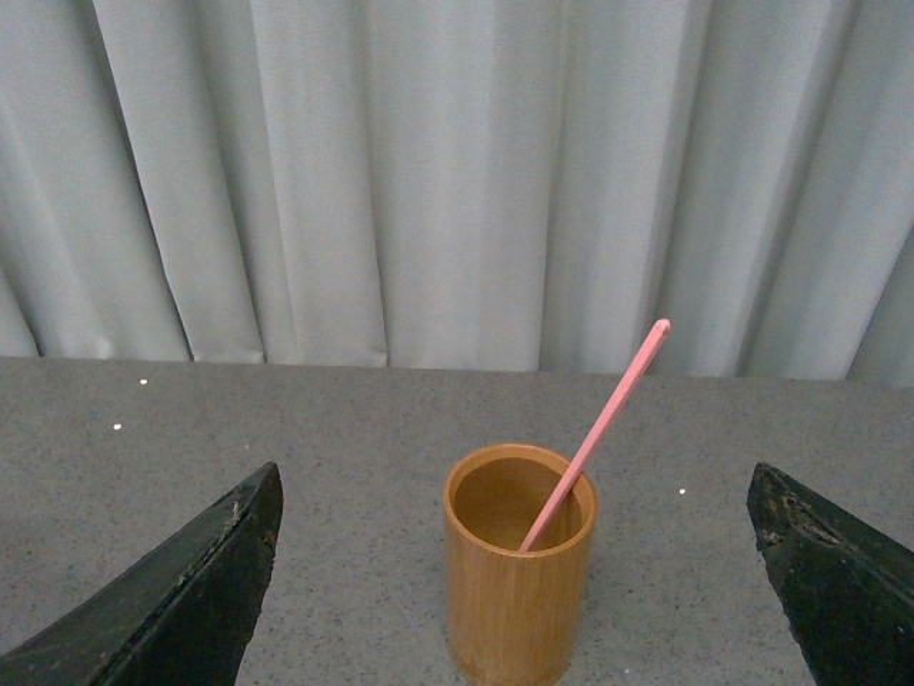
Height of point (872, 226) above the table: 7 inches.
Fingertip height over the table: 11 inches.
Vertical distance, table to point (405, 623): 0 inches.
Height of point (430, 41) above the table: 13 inches.
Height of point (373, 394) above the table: 0 inches.
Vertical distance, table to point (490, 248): 6 inches.
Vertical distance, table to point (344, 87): 11 inches.
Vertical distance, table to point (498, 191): 8 inches.
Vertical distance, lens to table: 14 inches.
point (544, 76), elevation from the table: 12 inches.
